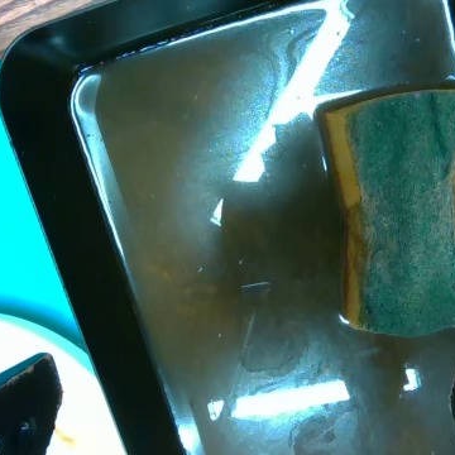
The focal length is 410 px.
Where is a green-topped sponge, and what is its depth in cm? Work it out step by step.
Position in the image: (397, 133)
Edges: (395, 95), (422, 334)
Size in the image = √((422 - 395)² + (334 - 95)²) = 241 px
True size ≈ 9.3 cm
Distance from the camera = focal length × true size / size in the image = 410 × 9.3 / 241 = 15.8 cm
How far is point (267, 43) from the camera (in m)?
0.18
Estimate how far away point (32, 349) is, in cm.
21.3
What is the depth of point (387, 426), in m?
0.21
